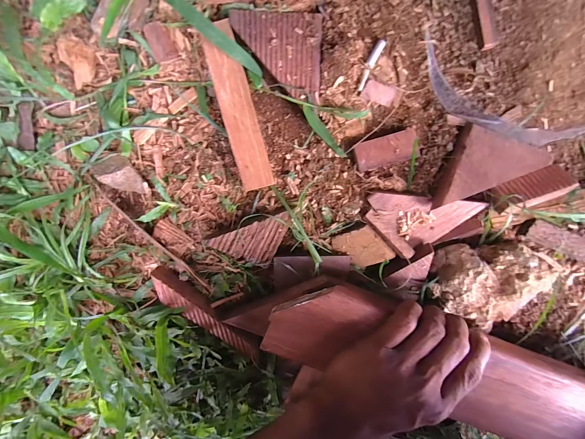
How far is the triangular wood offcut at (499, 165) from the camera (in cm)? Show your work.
Opposite edges: (432, 201), (551, 154)
True span ≈ 13.3 cm
Span in the image = sqrt((551 - 432)^2 + (201 - 154)^2) = 128 px
Focal length ≈ 280 px
Depth = focal length * true span / span in the image = 280 * 13.3 / 128 = 29.1 cm
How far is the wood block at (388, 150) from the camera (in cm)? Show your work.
Opposite edges: (354, 157), (416, 139)
True span ≈ 6.9 cm
Span in the image = sqrt((416 - 354)^2 + (157 - 139)^2) = 65 px
Depth = focal length * true span / span in the image = 280 * 6.9 / 65 = 29.7 cm
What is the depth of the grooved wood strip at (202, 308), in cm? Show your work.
Opposite edges: (151, 274), (259, 358)
True span ≈ 14.9 cm
Span in the image = sqrt((259 - 151)^2 + (358 - 274)^2) = 137 px
Depth = focal length * true span / span in the image = 280 * 14.9 / 137 = 30.5 cm
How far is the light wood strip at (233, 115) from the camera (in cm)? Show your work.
Opposite edges: (215, 23), (261, 188)
True span ≈ 16.6 cm
Span in the image = sqrt((261 - 215)^2 + (188 - 23)^2) = 171 px
Depth = focal length * true span / span in the image = 280 * 16.6 / 171 = 27.2 cm
